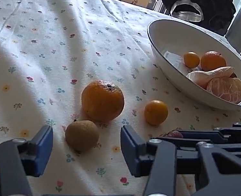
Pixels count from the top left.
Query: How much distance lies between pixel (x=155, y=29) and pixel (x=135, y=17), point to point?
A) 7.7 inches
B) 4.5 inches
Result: B)
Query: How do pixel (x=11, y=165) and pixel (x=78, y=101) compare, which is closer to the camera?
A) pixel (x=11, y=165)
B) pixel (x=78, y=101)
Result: A)
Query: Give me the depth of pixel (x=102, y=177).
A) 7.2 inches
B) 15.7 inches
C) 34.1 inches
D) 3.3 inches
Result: A)
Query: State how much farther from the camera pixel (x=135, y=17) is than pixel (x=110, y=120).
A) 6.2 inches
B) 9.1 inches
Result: B)
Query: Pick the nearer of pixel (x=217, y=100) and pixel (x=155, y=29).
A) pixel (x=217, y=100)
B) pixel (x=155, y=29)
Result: A)
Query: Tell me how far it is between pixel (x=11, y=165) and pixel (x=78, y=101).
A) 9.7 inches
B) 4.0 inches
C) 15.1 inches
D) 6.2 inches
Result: D)
